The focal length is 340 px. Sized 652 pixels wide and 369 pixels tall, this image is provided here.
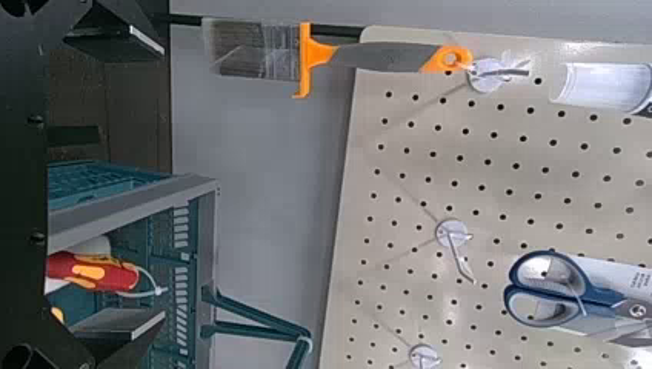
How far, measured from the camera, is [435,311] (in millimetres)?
411

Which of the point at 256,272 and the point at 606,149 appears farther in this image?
the point at 256,272

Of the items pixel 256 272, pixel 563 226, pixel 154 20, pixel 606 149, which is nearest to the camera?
pixel 606 149

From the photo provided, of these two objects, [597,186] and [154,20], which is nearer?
[597,186]

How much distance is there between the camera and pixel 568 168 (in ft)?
1.122

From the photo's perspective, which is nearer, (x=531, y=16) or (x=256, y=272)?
(x=531, y=16)

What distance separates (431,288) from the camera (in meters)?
0.405

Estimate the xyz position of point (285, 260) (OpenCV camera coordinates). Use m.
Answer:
(-0.062, 0.104, 0.482)

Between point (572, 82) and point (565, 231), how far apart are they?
0.190m

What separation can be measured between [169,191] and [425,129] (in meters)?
0.261

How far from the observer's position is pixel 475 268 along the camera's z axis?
15.26 inches

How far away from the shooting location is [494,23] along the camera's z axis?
0.347 m

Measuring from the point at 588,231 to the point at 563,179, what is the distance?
6.4 centimetres

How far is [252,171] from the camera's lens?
1.501 feet

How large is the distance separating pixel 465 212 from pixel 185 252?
0.309 meters

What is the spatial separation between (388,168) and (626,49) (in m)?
0.246

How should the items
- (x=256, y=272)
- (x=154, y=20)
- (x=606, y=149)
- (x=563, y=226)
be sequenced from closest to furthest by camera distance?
1. (x=606, y=149)
2. (x=563, y=226)
3. (x=154, y=20)
4. (x=256, y=272)

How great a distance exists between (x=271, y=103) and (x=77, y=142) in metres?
0.220

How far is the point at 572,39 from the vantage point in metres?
0.336

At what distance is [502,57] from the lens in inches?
13.09

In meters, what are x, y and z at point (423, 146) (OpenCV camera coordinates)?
(0.105, -0.046, 0.369)

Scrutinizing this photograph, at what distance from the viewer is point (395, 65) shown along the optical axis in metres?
0.277

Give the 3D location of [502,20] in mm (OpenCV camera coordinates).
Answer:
(181, -175, 345)
